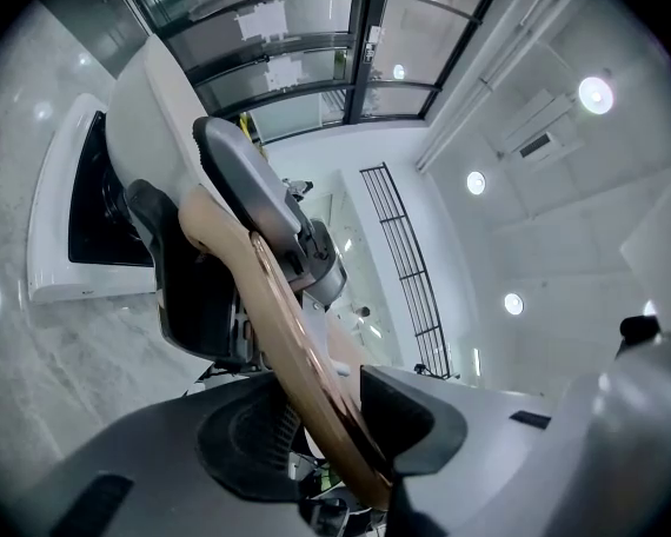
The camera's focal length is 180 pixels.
Question: distance from camera to the spot at column 434, row 299? Round it.
Answer: 409 cm

Question: please estimate depth for the spot at column 384, row 212
Round it.
Answer: 419 cm

Question: Depth of the spot at column 406, row 203 from the viewer? Round it.
Answer: 426 cm

